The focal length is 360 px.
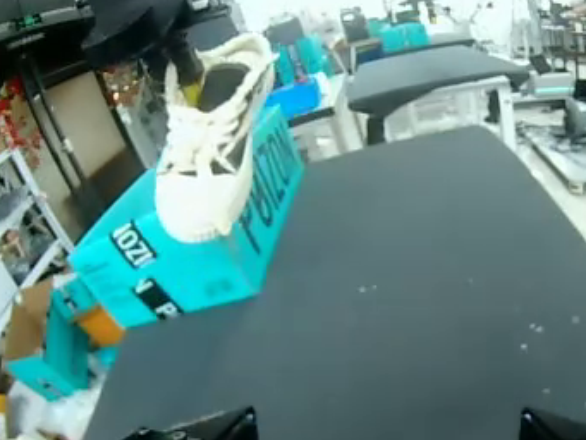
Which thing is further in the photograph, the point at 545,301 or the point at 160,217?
the point at 160,217

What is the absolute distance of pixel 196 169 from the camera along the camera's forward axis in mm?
327

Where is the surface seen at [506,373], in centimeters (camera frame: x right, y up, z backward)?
(16.8, -12.1, -23.5)

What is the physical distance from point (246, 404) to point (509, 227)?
14.28 inches

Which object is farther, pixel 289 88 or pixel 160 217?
pixel 289 88

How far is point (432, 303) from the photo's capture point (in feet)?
1.10

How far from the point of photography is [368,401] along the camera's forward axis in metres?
0.27

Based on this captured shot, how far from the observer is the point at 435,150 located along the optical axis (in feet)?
2.11

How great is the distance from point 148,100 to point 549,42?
4111 millimetres

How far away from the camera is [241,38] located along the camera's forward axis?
0.34 m

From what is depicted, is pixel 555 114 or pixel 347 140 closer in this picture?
pixel 347 140

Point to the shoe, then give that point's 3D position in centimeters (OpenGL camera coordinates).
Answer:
(208, 133), at (-8.0, 8.1, -32.4)

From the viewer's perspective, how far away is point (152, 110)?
3.51m

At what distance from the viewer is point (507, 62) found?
123.2 centimetres

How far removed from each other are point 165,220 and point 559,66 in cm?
399.2

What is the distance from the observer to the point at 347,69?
172.52 inches

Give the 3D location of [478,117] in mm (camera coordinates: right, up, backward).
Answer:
(1324, 829, -2412)

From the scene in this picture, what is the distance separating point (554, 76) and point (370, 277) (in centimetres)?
316.7
